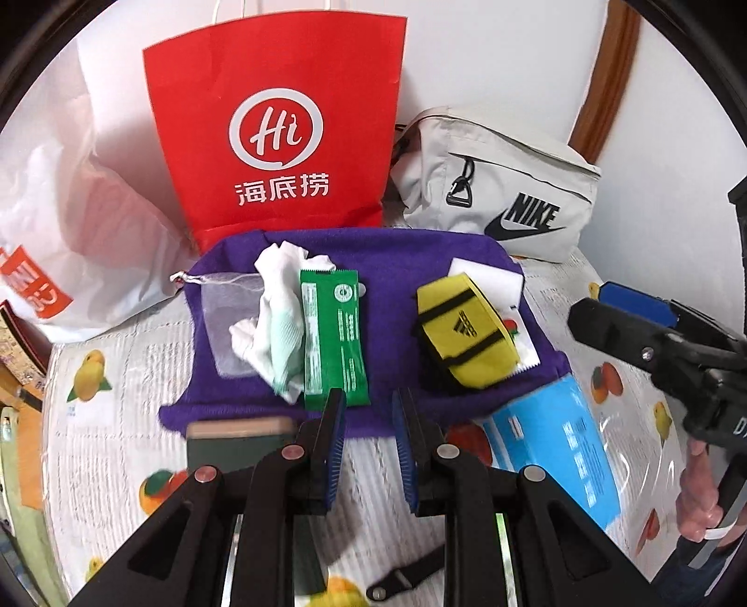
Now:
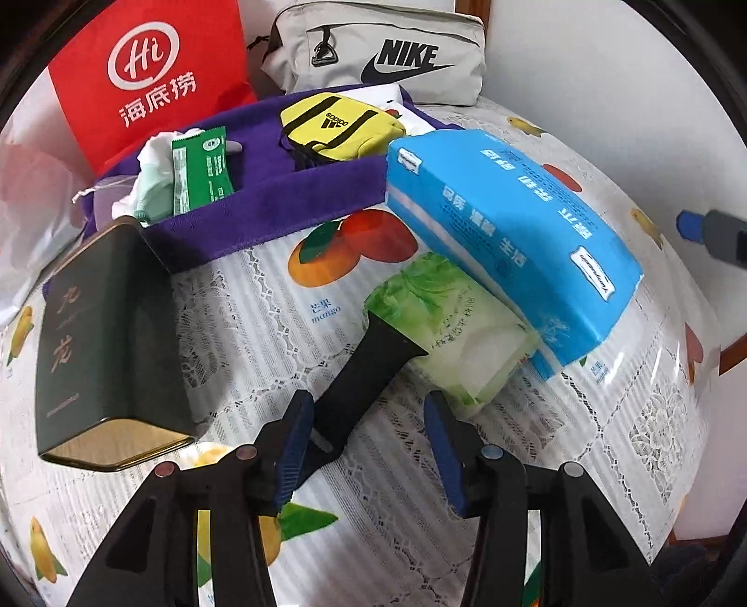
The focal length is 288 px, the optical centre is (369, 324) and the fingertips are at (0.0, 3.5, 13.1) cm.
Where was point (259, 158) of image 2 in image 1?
[383, 317]
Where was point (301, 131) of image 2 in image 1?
[436, 328]
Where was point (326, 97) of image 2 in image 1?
[462, 288]
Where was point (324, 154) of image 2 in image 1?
[453, 373]
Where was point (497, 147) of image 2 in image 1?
[576, 416]
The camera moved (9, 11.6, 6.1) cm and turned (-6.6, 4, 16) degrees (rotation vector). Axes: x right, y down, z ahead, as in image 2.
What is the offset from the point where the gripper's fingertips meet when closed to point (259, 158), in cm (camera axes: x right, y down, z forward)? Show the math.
Match in image 1: (383, 317)
Lens distortion: too large to triangulate
Depth by eye ≈ 22.3 cm
Right of the camera ≈ -10.3 cm
Down from the camera ≈ -15.7 cm
From the fingertips = (right, down, depth) − fingertips = (-10.3, -15.7, 22.3) − (0.0, 3.5, 13.1) = (-10.3, -19.2, 9.2) cm
Between the fingers? no
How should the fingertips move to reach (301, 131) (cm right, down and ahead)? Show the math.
Match in image 1: (436, 328)
Lens distortion: too large to triangulate
Depth by eye ≈ 18.9 cm
Right of the camera ≈ -5.4 cm
Down from the camera ≈ -15.5 cm
From the fingertips = (right, down, depth) − fingertips = (-5.4, -15.5, 18.9) − (0.0, 3.5, 13.1) = (-5.4, -19.0, 5.8) cm
Between the fingers? no
